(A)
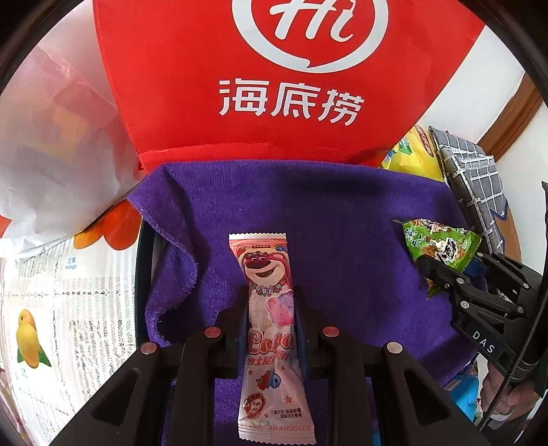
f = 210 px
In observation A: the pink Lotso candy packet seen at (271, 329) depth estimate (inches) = 4
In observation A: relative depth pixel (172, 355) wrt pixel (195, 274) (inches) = -3
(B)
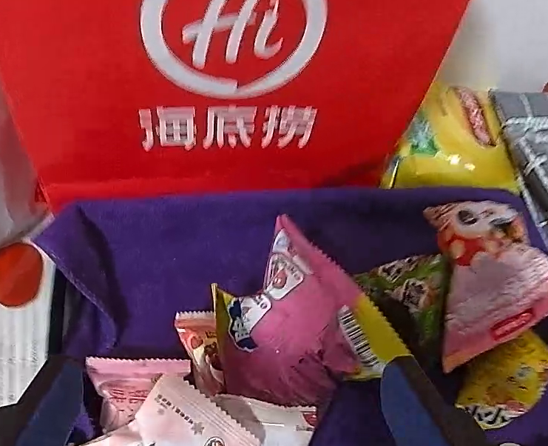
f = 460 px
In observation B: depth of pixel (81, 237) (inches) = 10
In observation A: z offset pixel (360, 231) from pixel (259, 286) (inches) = 3
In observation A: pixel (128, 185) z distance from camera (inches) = 6
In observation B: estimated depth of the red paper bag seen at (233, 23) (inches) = 7
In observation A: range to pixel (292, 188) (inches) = 7
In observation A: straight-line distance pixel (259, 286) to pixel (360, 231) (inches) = 5
